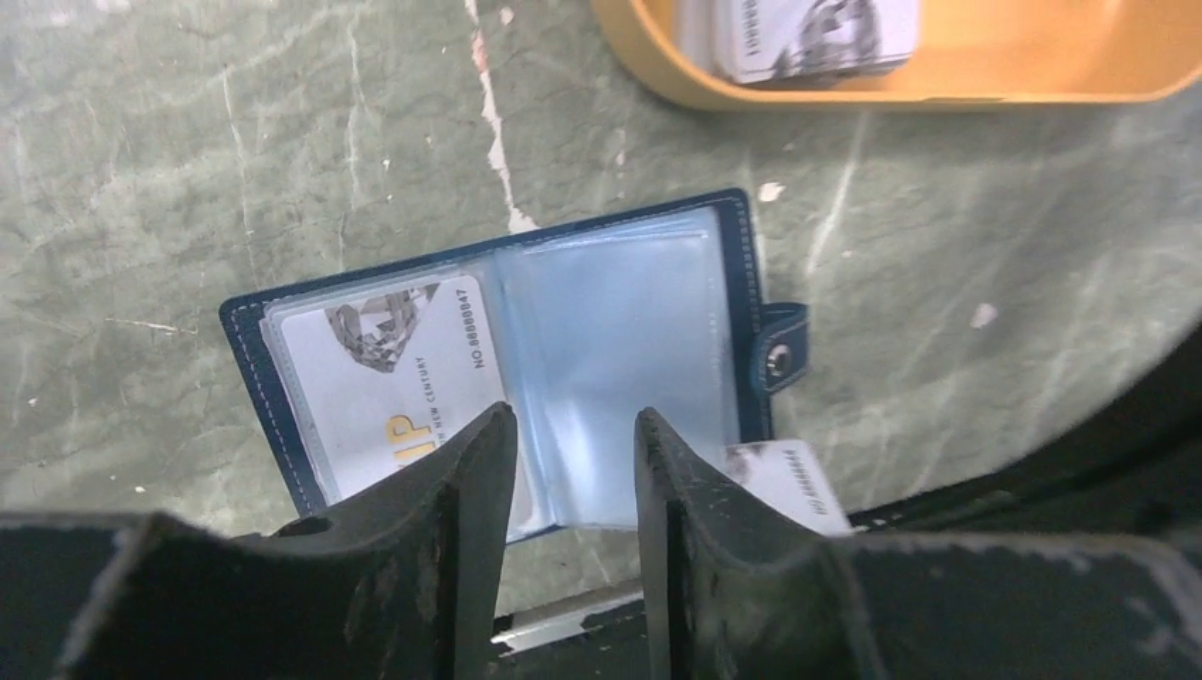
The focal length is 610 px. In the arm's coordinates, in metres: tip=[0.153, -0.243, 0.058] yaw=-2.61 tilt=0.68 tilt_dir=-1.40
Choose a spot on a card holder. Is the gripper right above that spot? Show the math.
Card holder: pixel (590, 319)
Going straight down, the gripper lands at: (542, 367)
Error right in the image: about 0.014 m
Error up in the image: about 0.015 m
Image right, in the arm's axes = (cos(yaw), sin(yaw)) = (cos(-2.61), sin(-2.61)) = (-0.862, -0.507)
Image up, in the arm's axes = (-sin(yaw), cos(yaw)) = (0.507, -0.862)
Move = error right * image right + error up * image up = 0.014 * (-0.862, -0.507) + 0.015 * (0.507, -0.862) = (-0.004, -0.020) m
Goal = tip + move = (0.153, -0.243) + (-0.004, -0.020) = (0.149, -0.263) m
Distance to move = sqrt((-0.004)^2 + (-0.020)^2) = 0.02040 m
Lined up (within 0.02 m)? 0.02040 >= 0.02, so no
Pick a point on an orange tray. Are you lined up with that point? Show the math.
Orange tray: pixel (1008, 50)
Going straight down, the gripper lands at: (542, 367)
Error right in the image: about 0.158 m
Error up in the image: about 0.099 m
Image right, in the arm's axes = (cos(yaw), sin(yaw)) = (cos(-2.61), sin(-2.61)) = (-0.862, -0.507)
Image up, in the arm's axes = (-sin(yaw), cos(yaw)) = (0.507, -0.862)
Move = error right * image right + error up * image up = 0.158 * (-0.862, -0.507) + 0.099 * (0.507, -0.862) = (-0.086, -0.165) m
Goal = tip + move = (0.153, -0.243) + (-0.086, -0.165) = (0.067, -0.408) m
Distance to move = sqrt((-0.086)^2 + (-0.165)^2) = 0.186 m
Lined up (within 0.02 m)? 0.186 >= 0.02, so no
